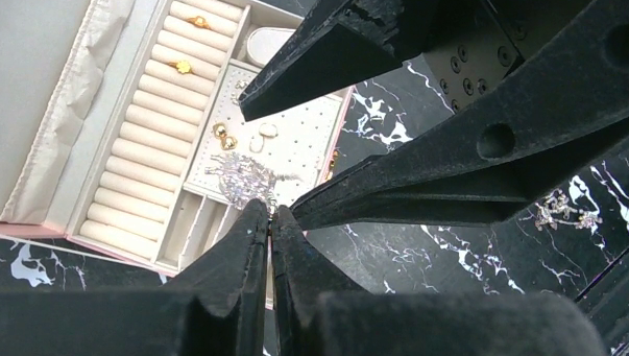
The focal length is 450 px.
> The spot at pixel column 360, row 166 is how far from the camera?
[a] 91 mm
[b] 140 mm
b
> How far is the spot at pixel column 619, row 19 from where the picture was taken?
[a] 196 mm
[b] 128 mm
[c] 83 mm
c
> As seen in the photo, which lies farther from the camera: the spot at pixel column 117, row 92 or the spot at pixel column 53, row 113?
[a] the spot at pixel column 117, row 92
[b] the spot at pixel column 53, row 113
a
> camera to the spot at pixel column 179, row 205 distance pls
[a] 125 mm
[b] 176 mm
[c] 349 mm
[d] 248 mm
c
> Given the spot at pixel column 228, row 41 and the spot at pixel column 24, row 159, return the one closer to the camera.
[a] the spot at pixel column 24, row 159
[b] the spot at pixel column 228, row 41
a
